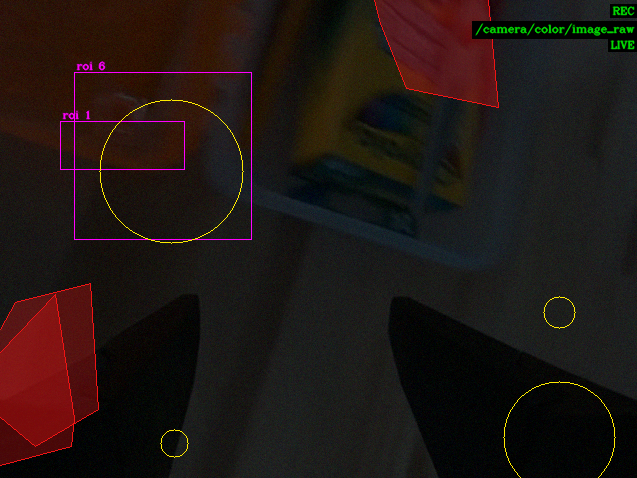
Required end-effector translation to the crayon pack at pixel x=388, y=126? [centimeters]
3.9 cm right, 4.0 cm up, 8.1 cm forward.
